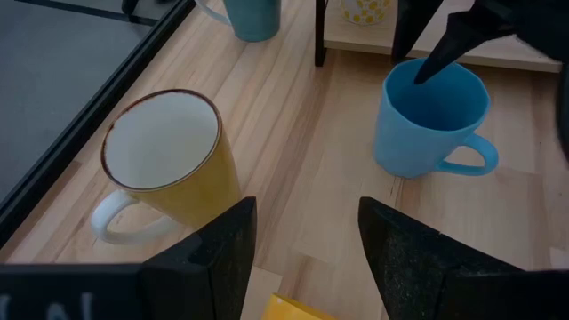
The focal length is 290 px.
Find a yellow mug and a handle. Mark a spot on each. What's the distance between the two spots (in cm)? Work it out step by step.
Yellow mug: at (166, 158), depth ≈ 21.2 cm
Handle: at (119, 200), depth ≈ 21.3 cm
Offset across the image ≈ 4.7 cm
Depth offset = 21.3 - 21.2 = 0.1 cm
Total distance = sqrt(offset across the image^2 + depth offset^2) = sqrt(4.7^2 + 0.1^2) = 4.7 cm
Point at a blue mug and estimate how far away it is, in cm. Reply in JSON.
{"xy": [433, 112], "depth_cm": 29.3}
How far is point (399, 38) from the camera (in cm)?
25.4
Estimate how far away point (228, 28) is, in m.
0.468
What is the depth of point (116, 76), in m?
0.405
